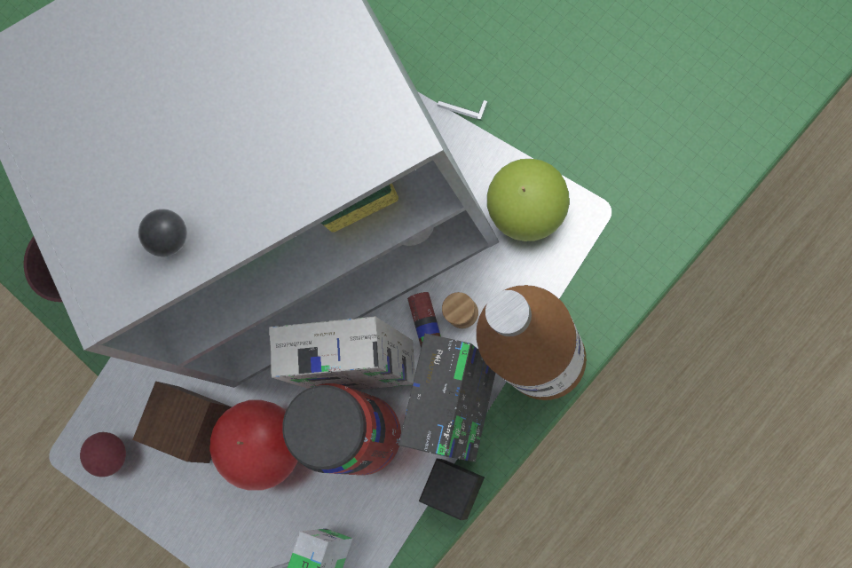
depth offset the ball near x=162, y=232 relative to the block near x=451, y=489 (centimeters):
-24.1
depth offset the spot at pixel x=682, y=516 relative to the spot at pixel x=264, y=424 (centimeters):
90.0
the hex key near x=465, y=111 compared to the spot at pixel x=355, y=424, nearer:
spot at pixel x=355, y=424
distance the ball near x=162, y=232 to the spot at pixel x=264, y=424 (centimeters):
30.2
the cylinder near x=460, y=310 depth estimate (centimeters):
110.7
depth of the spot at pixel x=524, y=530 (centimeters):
202.3
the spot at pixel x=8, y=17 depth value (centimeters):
128.3
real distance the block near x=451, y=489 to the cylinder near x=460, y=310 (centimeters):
16.3
